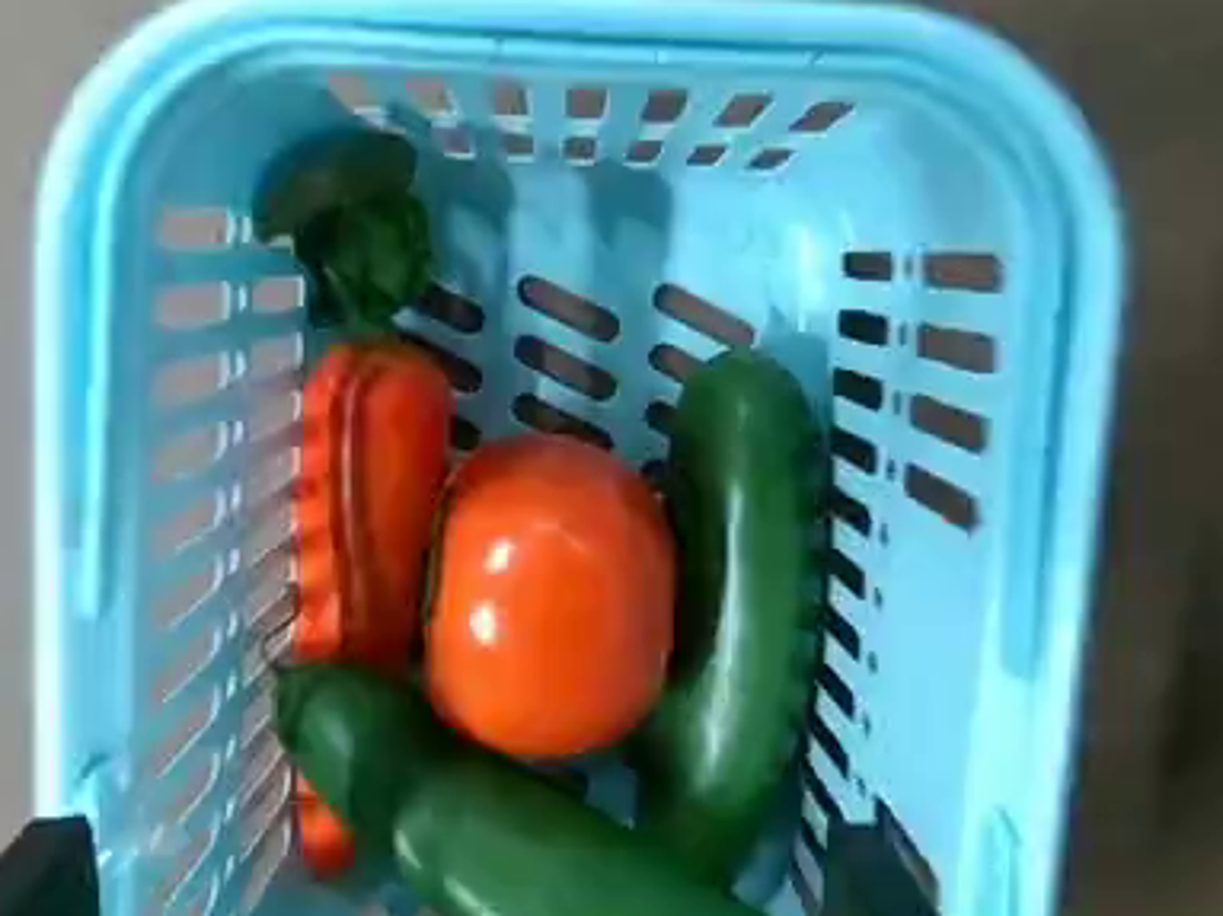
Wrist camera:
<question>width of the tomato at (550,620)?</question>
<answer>I'd estimate 6.3 centimeters.</answer>
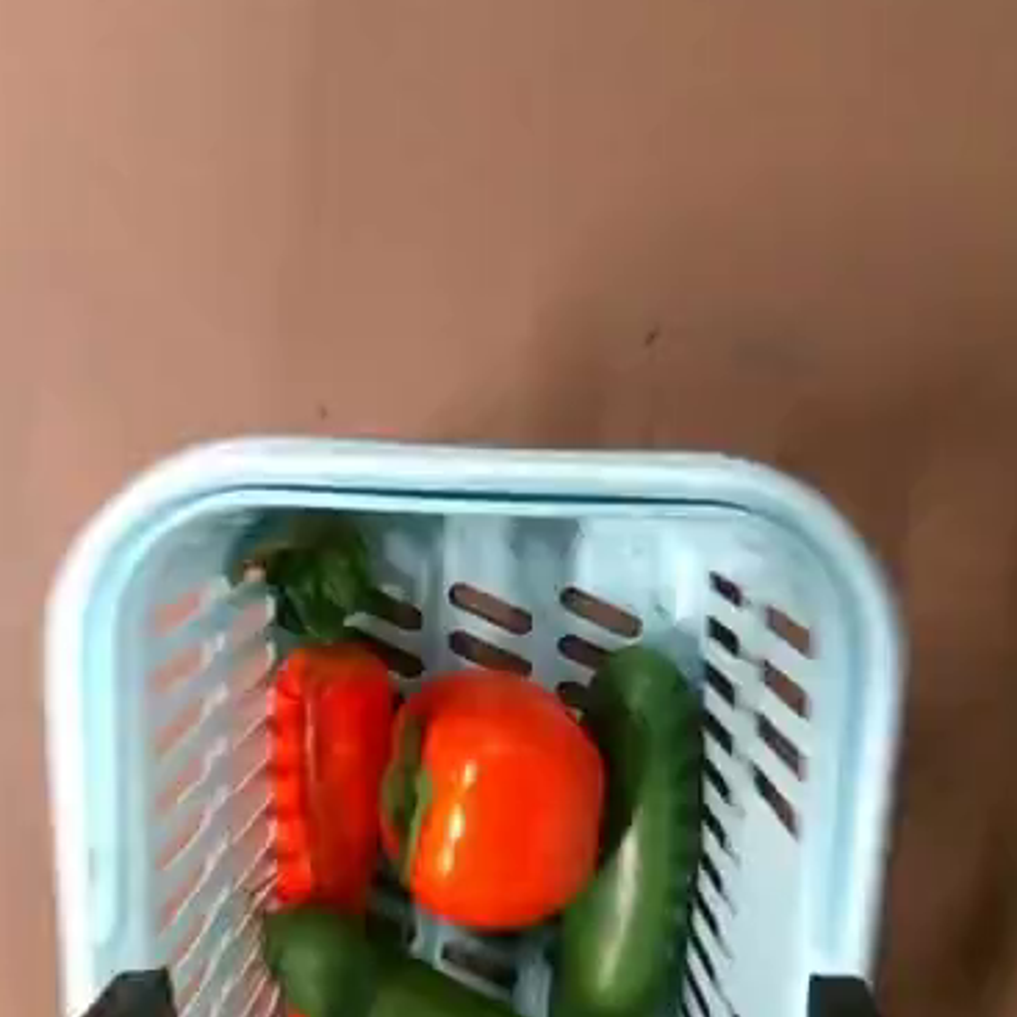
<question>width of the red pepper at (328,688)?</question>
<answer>I'd estimate 3.8 centimeters.</answer>
